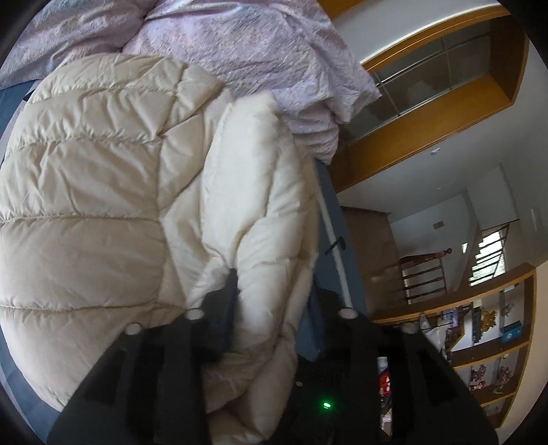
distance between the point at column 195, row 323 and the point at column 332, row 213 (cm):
51.2
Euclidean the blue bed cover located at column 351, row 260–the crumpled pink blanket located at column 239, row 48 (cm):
55.6
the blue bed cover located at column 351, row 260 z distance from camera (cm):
54.6
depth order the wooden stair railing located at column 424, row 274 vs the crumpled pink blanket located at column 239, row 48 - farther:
wooden stair railing
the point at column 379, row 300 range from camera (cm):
219.1
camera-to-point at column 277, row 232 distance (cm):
9.6
